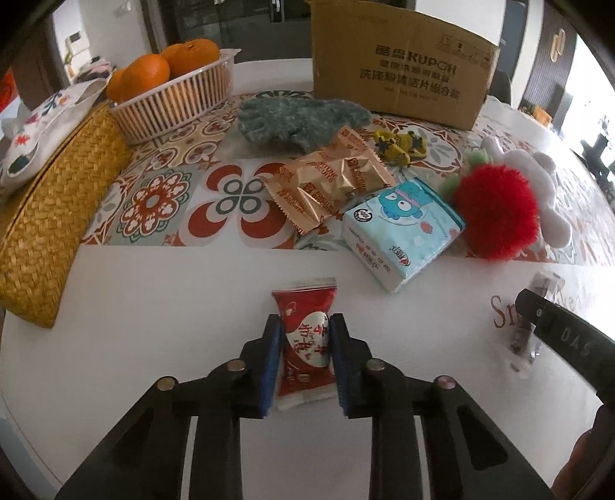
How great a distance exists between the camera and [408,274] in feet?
0.374

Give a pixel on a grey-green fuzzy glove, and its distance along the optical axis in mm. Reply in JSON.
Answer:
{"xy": [296, 119], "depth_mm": 186}

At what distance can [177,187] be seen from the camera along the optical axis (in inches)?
7.50

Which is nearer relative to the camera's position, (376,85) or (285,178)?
(285,178)

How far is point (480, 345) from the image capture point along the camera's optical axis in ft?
0.375

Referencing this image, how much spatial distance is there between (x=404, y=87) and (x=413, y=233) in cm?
21.8

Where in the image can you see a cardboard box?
[396,65]

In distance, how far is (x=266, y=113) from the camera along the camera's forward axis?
0.629 feet

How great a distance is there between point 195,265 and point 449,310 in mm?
170

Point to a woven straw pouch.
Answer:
(54, 215)

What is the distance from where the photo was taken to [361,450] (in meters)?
0.091

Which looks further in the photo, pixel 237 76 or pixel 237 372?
pixel 237 76

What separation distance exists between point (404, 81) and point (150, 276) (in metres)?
0.324

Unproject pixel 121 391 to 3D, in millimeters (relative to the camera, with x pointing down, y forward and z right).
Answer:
(86, 103, -122)

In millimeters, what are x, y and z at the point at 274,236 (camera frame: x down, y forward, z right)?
(-17, 158, -20)

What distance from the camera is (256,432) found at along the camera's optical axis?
98 mm

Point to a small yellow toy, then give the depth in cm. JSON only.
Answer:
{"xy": [400, 146], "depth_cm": 19.0}

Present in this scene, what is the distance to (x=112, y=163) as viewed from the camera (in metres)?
0.200

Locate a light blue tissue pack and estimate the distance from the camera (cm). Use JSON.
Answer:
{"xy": [400, 227], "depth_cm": 12.5}

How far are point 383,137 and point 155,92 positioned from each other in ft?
0.875

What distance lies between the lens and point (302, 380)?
0.342 feet

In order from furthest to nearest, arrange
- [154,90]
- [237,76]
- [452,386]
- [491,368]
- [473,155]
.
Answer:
[237,76] > [154,90] > [473,155] > [491,368] > [452,386]
